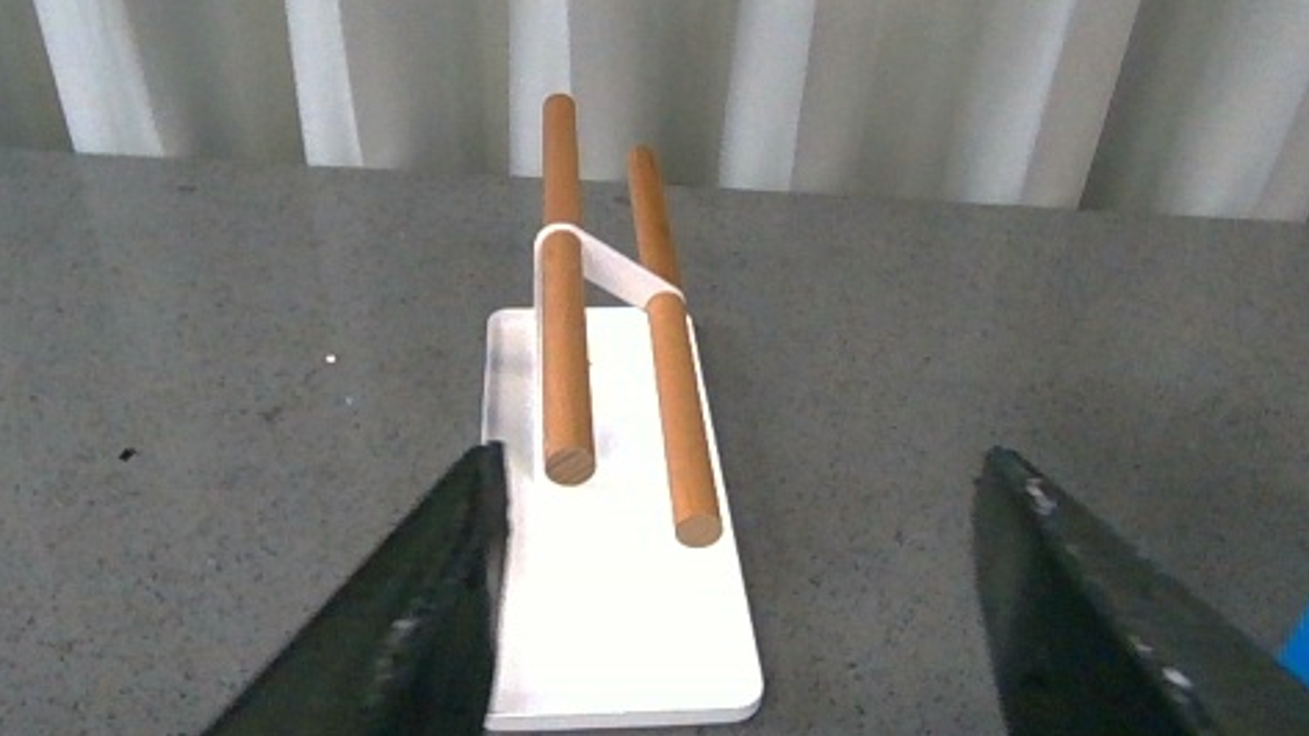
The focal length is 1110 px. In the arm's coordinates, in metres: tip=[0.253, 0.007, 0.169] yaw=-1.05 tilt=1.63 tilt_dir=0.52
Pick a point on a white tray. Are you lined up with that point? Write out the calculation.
White tray: pixel (615, 646)
Going straight down, the gripper lands: below the picture
Gap right in the picture: about -0.006 m
Gap up in the picture: about 0.219 m
Picture right, in the arm's axes = (cos(yaw), sin(yaw)) = (cos(-1.05), sin(-1.05)) = (0.498, -0.867)
Picture up, in the arm's axes = (-sin(yaw), cos(yaw)) = (0.867, 0.498)
Move = gap right * picture right + gap up * picture up = -0.006 * (0.498, -0.867) + 0.219 * (0.867, 0.498) = (0.187, 0.114) m
Target = tip + move = (0.253, 0.007) + (0.187, 0.114) = (0.440, 0.121) m
Distance to move = sqrt(0.187^2 + 0.114^2) = 0.219 m
Lined up (within 0.02 m)? 0.219 >= 0.02, so no
